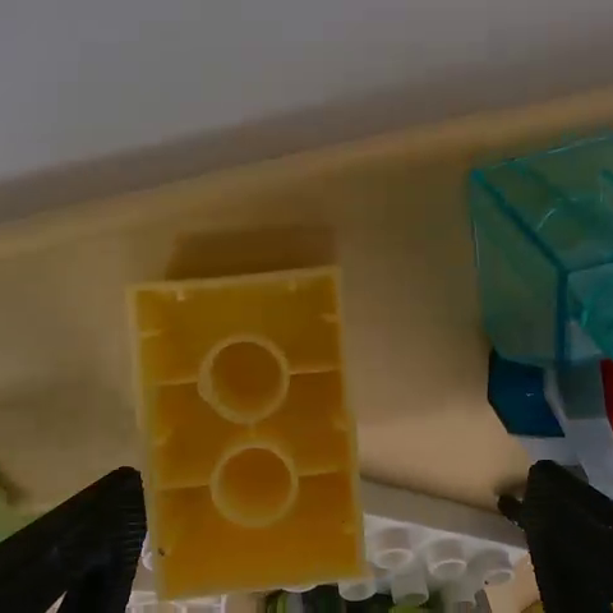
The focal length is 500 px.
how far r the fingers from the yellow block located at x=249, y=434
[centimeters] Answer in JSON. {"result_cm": 2.6}
